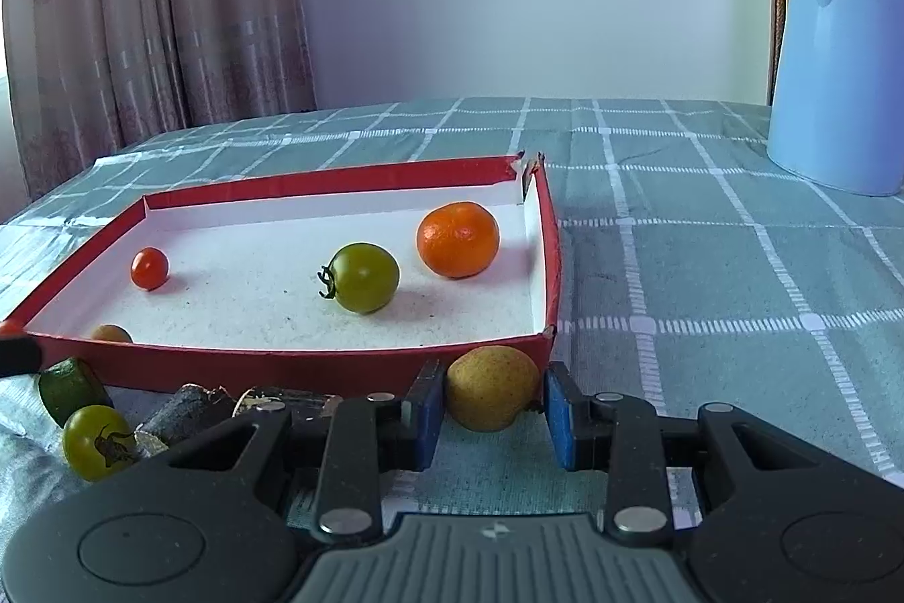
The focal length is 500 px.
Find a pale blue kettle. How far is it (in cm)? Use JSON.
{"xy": [842, 62], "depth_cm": 32.3}
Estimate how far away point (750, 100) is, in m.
0.940
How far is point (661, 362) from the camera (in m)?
0.205
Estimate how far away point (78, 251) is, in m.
0.264
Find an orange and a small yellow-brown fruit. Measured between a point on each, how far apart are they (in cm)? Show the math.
Orange: pixel (458, 240), depth ≈ 25.8 cm
Small yellow-brown fruit: pixel (491, 387), depth ≈ 12.7 cm
Difference across the image ≈ 4.5 cm
Depth difference = 25.8 − 12.7 = 13.1 cm
Straight-line distance = √(difference across the image² + depth difference²) = √(4.5² + 13.1²) = 13.9 cm
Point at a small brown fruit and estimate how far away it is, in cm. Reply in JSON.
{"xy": [112, 334], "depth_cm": 19.6}
